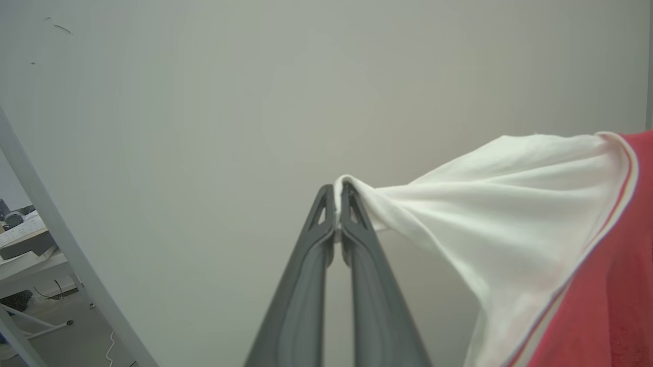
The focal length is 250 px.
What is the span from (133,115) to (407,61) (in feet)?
1.35

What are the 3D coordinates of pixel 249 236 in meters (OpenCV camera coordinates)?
(-0.127, 0.105, 0.417)

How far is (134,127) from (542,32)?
2.186 feet

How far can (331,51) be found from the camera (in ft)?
1.22

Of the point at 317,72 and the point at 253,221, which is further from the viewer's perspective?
the point at 253,221

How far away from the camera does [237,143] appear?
379 millimetres

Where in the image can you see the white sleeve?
[484, 214]

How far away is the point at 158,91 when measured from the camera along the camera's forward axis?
347mm

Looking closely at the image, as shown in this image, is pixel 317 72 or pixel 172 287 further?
pixel 172 287

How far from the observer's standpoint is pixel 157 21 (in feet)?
1.08

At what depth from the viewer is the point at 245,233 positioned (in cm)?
41.5

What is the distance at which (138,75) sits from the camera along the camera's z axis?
33.9 cm

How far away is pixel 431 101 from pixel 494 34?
147mm

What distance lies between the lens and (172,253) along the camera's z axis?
15.65 inches

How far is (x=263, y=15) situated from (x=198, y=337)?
553mm

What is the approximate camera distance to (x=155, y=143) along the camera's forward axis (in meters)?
0.36

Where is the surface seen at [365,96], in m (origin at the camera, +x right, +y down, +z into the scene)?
(0.062, -0.123, 0.392)

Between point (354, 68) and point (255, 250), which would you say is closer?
point (354, 68)
